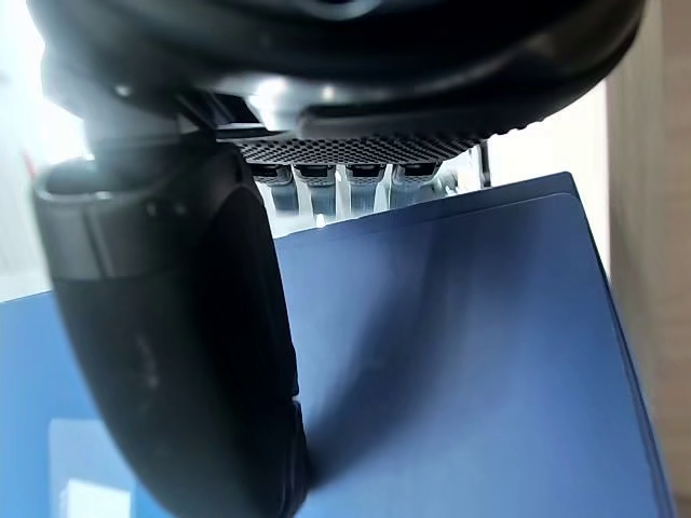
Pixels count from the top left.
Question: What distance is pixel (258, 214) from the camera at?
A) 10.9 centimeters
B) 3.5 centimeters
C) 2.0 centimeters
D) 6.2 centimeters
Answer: D

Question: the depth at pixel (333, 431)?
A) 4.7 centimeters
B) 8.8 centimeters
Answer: B

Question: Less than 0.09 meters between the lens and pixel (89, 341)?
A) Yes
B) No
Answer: A

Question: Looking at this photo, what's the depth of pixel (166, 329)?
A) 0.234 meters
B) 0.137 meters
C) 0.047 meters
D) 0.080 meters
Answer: C

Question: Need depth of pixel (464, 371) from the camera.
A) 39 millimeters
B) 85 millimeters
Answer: B

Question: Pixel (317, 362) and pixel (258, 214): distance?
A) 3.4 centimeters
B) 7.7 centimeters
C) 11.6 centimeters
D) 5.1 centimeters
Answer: D

